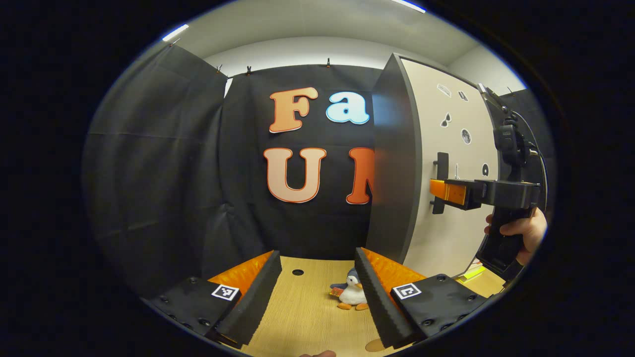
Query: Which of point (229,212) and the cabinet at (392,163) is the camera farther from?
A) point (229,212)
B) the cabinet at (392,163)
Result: A
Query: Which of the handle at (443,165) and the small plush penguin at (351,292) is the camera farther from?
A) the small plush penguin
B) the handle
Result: A
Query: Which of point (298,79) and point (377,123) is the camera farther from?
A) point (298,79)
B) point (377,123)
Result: A
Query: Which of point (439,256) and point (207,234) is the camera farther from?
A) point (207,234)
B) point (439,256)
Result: A
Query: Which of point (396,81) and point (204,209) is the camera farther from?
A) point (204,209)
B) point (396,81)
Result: A
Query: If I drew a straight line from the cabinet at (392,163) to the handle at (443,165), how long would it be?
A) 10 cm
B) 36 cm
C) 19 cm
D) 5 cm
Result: C
